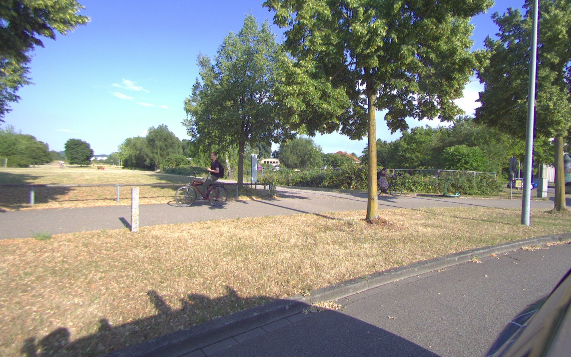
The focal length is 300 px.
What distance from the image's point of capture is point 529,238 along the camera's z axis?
680cm

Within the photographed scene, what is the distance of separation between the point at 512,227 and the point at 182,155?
61537 millimetres

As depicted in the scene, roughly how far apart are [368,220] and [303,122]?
122 inches

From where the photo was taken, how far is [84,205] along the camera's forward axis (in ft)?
30.5

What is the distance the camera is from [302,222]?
815cm

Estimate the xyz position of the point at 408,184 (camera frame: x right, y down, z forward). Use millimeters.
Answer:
(10224, 691, 23795)

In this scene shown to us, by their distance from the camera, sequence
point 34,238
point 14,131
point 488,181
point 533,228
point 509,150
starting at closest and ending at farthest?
point 34,238 < point 533,228 < point 488,181 < point 509,150 < point 14,131

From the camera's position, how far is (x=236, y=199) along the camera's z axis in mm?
12315

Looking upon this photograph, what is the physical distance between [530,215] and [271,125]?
11807 mm

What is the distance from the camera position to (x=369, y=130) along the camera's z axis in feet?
25.6

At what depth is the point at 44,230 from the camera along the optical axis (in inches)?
233

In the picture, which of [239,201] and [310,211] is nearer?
[310,211]

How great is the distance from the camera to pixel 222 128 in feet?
48.3

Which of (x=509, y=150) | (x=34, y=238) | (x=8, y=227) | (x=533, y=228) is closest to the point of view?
(x=34, y=238)

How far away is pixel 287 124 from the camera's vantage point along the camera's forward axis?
642cm

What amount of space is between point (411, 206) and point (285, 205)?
17.9 feet

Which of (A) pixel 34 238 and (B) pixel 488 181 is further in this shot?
(B) pixel 488 181

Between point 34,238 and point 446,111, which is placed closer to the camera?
point 34,238

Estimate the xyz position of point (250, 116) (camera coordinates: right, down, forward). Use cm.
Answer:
(-140, -252, 1309)

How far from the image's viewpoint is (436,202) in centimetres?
1428

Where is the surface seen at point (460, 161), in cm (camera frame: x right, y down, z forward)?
(1646, -120, 2711)

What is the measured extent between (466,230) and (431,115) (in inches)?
134

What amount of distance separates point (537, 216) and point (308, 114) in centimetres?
1029
